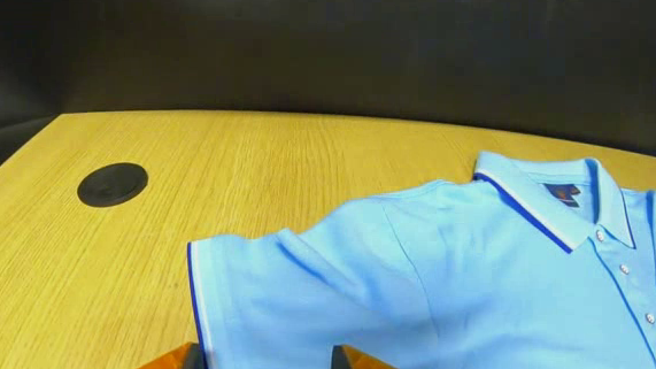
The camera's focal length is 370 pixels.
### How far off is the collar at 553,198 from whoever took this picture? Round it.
26 centimeters

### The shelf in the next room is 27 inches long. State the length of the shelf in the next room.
The shelf in the next room is 27 inches long.

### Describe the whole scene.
A light blue polo shirt with dark blue and white trim is laid out on a wooden table, running off the right side of the view. A round black disc is set on the tabletop to the left, and a dark surface fills the background. Two orange and black gripper tips show at the bottom edge.

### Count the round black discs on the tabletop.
There is one round black disc on the tabletop.

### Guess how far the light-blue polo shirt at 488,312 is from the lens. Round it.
17 centimeters

